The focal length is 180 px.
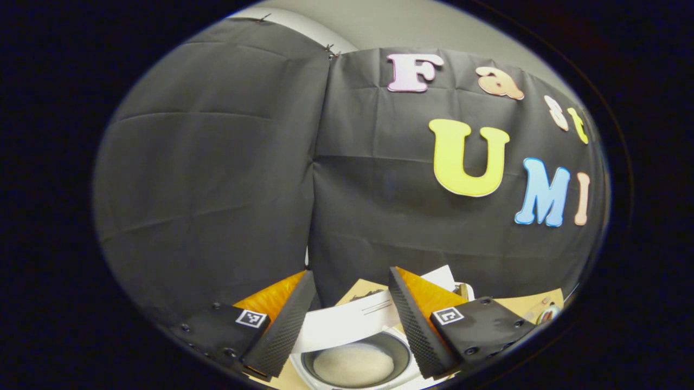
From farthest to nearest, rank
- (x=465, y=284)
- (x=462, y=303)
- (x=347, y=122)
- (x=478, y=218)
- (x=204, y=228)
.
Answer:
(x=347, y=122) > (x=478, y=218) > (x=204, y=228) > (x=465, y=284) > (x=462, y=303)

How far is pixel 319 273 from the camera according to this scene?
2.820 feet

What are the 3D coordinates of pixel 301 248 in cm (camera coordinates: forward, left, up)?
(87.6, 25.2, -31.5)

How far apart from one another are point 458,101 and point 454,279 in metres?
0.892

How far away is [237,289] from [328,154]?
0.859 metres

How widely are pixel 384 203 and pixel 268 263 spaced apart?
623 mm

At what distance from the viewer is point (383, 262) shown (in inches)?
28.16

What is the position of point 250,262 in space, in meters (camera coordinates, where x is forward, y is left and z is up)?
(0.633, 0.435, -0.334)

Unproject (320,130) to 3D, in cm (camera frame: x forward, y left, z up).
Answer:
(80.7, 13.9, 38.0)

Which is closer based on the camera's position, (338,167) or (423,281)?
(423,281)

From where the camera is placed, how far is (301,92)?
69.3 cm

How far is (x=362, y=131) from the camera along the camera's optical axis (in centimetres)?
71.1

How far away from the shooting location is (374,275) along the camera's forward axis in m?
0.737

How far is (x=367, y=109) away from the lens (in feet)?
2.290

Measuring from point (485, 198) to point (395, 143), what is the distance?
1.478 ft

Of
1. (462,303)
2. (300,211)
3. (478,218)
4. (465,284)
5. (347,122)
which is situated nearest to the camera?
(462,303)

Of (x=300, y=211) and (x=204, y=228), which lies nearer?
(x=204, y=228)

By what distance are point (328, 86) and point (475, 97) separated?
2.526ft

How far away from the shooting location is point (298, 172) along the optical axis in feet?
2.593

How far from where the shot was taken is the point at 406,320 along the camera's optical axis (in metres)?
0.079

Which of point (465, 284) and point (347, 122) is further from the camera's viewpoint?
point (347, 122)

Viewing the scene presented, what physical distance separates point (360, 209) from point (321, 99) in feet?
2.289

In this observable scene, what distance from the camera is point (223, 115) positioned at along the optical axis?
441 mm
